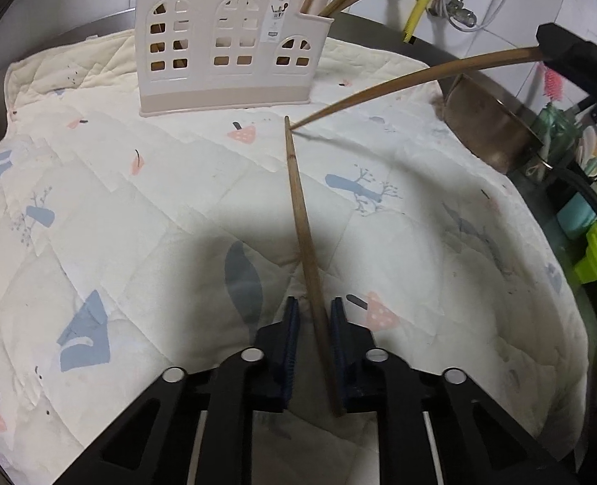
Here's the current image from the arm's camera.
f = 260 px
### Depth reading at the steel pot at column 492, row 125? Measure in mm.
About 252 mm.

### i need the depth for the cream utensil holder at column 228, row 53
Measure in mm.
About 184 mm.

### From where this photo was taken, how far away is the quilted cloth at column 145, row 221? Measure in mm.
About 141 mm.

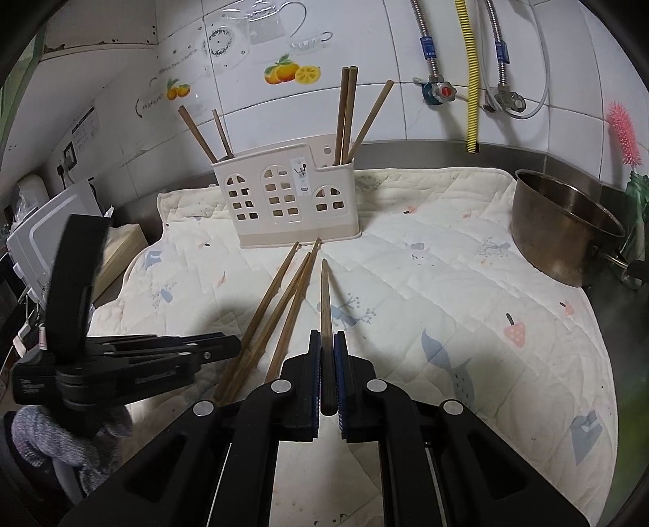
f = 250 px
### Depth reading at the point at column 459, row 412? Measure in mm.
About 63 mm.

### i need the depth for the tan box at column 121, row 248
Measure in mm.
About 438 mm.

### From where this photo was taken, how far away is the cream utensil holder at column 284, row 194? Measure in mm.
About 314 mm.

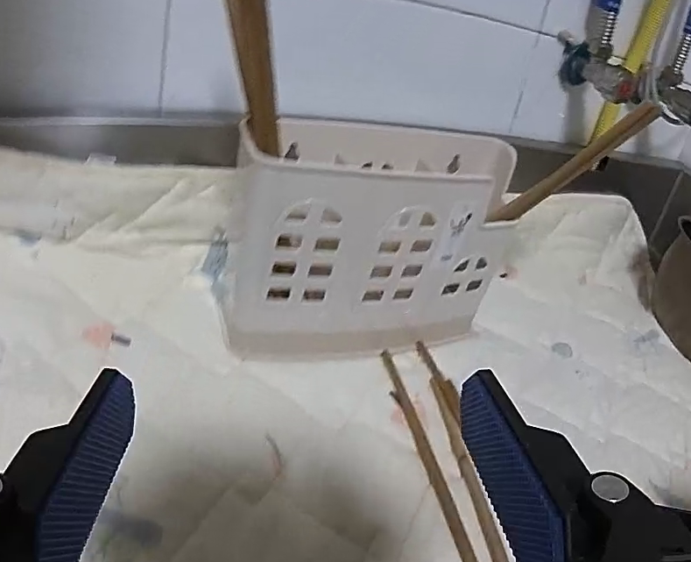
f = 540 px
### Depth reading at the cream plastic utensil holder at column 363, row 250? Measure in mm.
About 320 mm.

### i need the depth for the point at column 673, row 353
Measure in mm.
About 458 mm.

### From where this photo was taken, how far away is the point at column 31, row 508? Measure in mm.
About 67 mm.

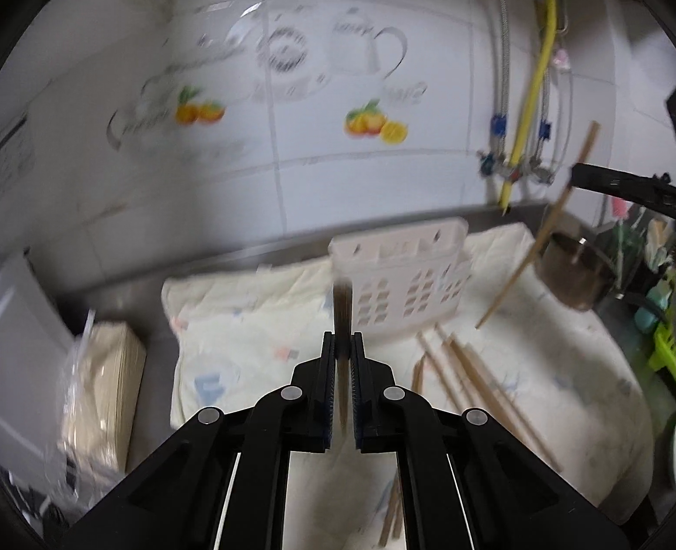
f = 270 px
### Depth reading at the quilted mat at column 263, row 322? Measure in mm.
About 390 mm.

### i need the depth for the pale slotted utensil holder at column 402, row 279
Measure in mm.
About 298 mm.

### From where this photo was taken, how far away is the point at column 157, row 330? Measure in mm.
About 379 mm.

